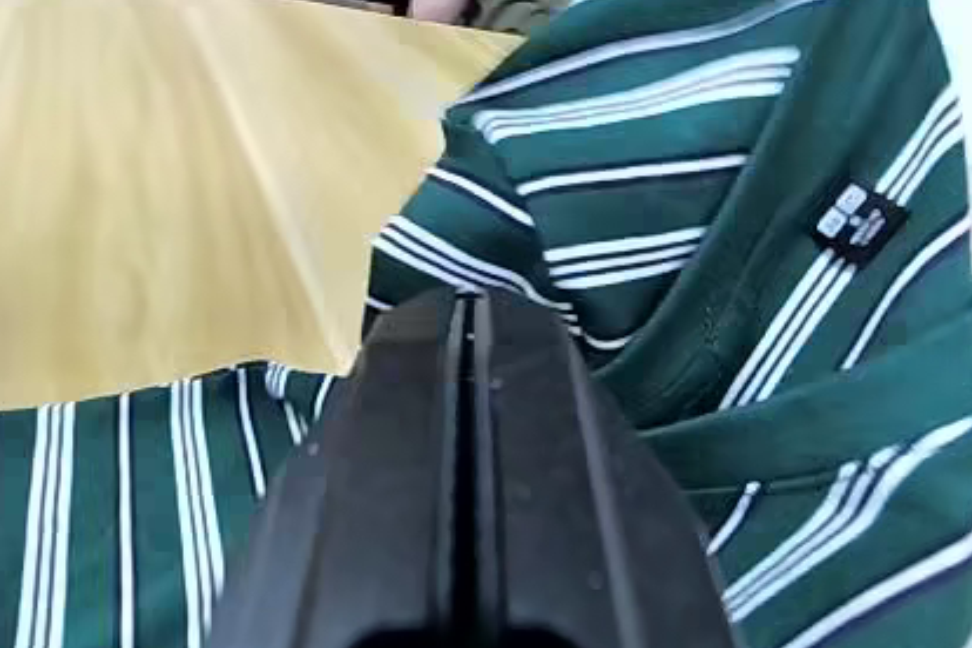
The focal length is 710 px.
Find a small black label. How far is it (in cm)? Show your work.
Position in the image: (858, 217)
Endpoints: (834, 253), (882, 195)
Apparent size = sqrt((882 - 834)^2 + (253 - 195)^2) = 75 px
Real size: about 1.5 cm
Depth = focal length * real size / apparent size = 710 * 1.5 / 75 = 14.2 cm
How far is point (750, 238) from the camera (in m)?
0.143
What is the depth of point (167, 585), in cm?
18.0
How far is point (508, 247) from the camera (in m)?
0.145
